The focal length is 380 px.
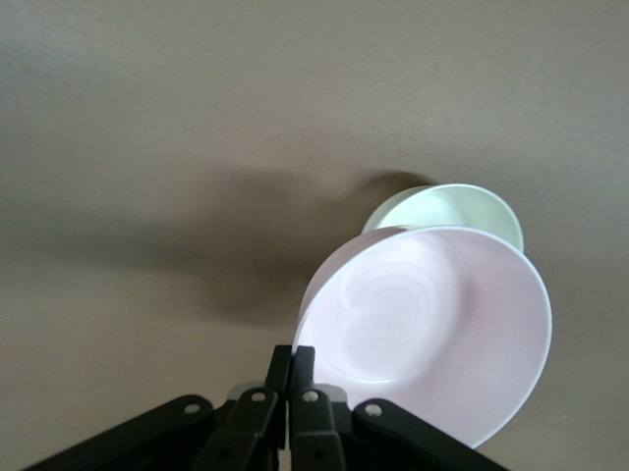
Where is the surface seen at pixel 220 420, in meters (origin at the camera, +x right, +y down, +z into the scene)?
(-0.030, 0.055, 0.116)

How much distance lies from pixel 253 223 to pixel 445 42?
0.175 meters

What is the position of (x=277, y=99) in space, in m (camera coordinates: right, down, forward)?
(-0.025, -0.089, 0.242)

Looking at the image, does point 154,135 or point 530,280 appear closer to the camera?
point 530,280

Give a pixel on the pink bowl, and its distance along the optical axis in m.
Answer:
(431, 329), 0.198 m

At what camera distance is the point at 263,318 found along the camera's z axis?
288mm

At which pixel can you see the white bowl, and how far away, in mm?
(457, 206), 270 mm

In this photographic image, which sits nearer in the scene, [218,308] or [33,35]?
[33,35]

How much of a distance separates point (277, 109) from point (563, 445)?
1.420 feet

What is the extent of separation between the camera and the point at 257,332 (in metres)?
0.291

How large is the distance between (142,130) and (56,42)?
6.2cm

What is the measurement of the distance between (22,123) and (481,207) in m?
0.298

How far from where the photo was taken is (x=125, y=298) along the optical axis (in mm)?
266

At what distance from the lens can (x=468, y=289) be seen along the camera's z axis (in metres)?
0.189

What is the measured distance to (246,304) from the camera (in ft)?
0.925

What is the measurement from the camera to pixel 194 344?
0.937 ft

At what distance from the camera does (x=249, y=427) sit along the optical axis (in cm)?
10.5

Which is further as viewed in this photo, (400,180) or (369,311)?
(400,180)

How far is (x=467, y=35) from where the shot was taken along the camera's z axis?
0.248m
